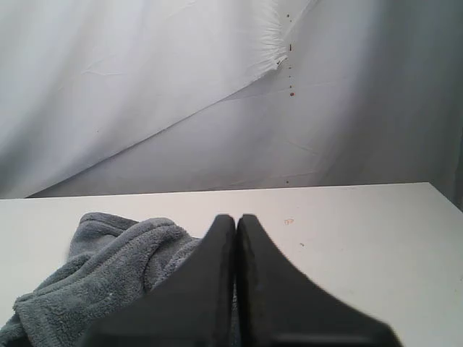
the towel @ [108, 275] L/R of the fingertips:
Left.
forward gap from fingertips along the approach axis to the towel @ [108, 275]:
20.0 centimeters.
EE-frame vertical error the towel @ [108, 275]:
16.5 centimeters down.
